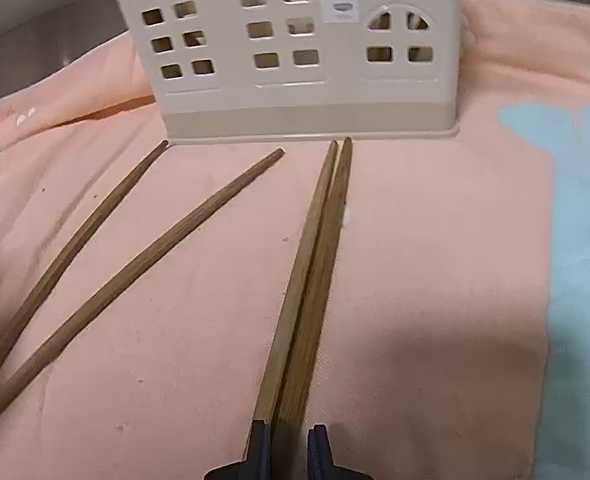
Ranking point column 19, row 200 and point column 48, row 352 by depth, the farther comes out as point column 19, row 200.
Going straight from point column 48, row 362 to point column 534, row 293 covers 207 mm.
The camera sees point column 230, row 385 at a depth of 141 mm.
